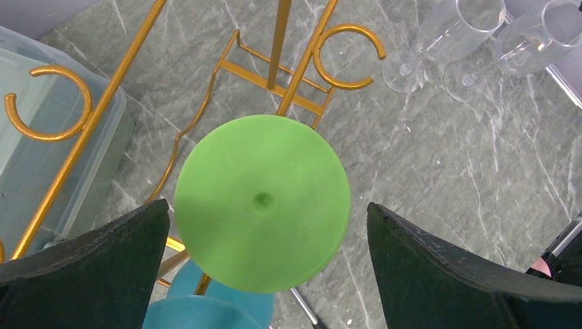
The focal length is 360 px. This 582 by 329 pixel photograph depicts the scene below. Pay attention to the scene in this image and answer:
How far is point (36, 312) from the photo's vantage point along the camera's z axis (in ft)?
0.227

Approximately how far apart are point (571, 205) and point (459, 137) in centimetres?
21.5

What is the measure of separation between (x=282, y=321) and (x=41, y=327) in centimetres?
44.5

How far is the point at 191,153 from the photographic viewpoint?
154 mm

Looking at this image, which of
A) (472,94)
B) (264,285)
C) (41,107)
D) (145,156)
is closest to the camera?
(264,285)

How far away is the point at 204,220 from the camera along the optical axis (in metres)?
0.151

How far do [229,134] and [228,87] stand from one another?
372mm

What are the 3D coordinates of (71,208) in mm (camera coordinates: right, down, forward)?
(-221, 44, 351)

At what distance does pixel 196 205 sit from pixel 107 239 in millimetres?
54

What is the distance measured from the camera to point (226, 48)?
18.39 inches

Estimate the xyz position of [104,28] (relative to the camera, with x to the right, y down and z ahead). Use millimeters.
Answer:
(-261, -190, 492)

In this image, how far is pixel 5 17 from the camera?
1.382 feet

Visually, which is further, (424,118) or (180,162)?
(424,118)

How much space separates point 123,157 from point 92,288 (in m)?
0.423

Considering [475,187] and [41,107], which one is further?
[475,187]

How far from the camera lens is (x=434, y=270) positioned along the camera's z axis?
84 millimetres

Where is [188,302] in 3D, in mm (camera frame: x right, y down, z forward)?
(-41, 55, 142)

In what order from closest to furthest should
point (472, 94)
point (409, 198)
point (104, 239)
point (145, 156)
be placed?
point (104, 239) < point (145, 156) < point (409, 198) < point (472, 94)

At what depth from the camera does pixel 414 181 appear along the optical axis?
21.07 inches

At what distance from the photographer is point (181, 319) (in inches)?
5.56

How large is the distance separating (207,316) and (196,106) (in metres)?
0.395

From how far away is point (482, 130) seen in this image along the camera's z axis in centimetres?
56.6
